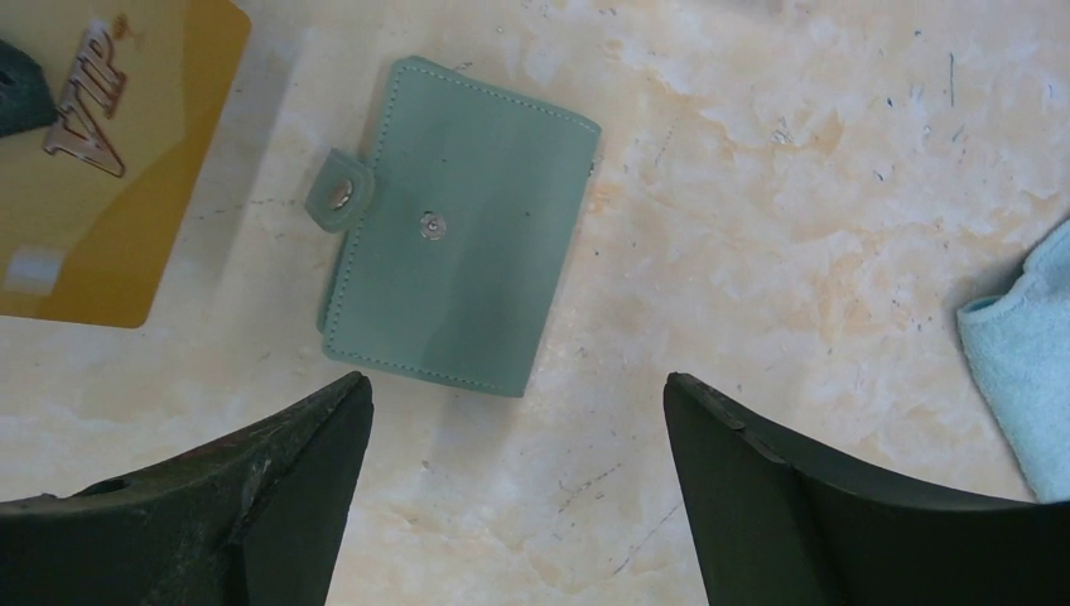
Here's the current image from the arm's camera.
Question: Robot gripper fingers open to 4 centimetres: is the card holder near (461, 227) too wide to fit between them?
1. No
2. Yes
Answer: 2

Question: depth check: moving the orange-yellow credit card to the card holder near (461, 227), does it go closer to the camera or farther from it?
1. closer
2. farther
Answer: 2

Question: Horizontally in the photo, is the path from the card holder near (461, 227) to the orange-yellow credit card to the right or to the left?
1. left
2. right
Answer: 1

